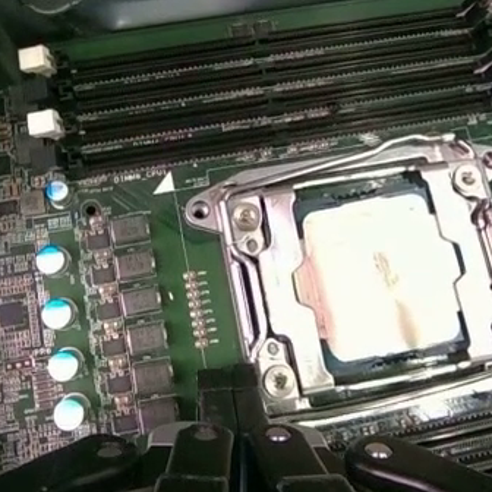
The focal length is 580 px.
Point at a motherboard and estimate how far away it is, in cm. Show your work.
Location: (66, 217)
Edges: (207, 21), (256, 365)
Size in the image = √((256 - 207)² + (365 - 21)²) = 347 px
Actual size ≈ 10.7 cm
Depth = focal length · actual size / size in the image = 580 · 10.7 / 347 = 17.9 cm
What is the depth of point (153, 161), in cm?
17.6
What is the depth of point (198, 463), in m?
0.10
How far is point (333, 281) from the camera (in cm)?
16.5
